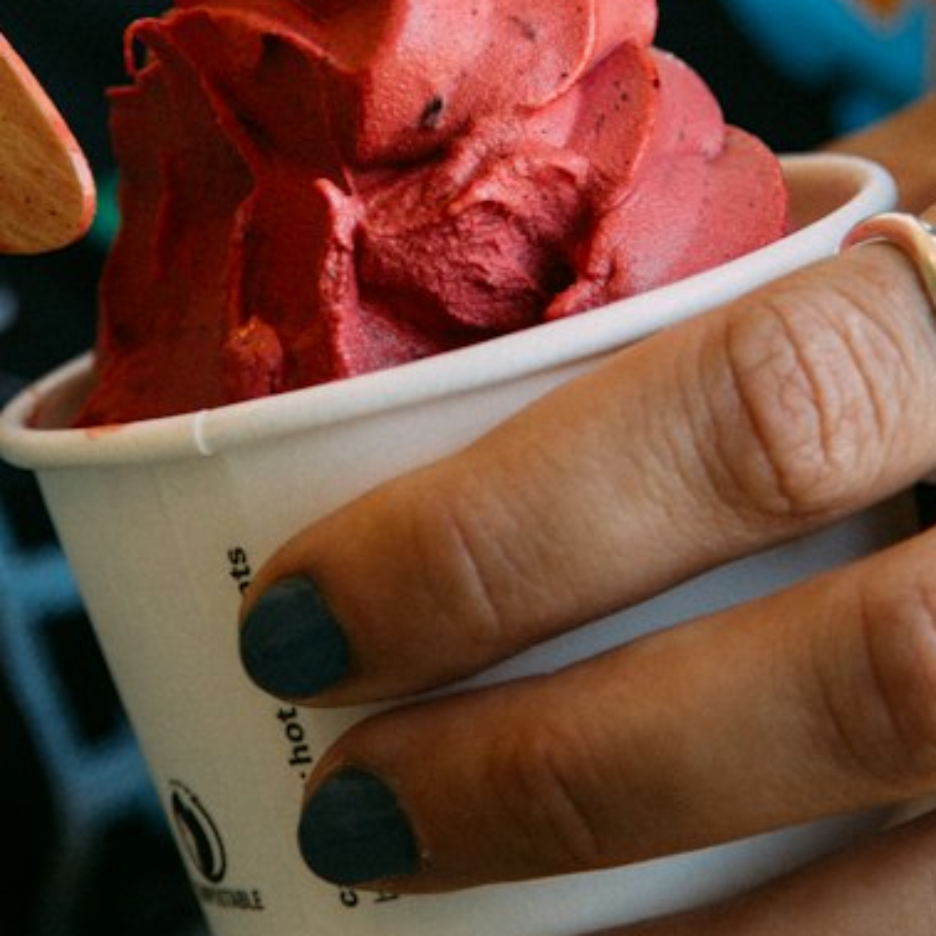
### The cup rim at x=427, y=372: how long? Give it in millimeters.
82 mm

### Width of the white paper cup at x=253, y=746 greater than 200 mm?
no

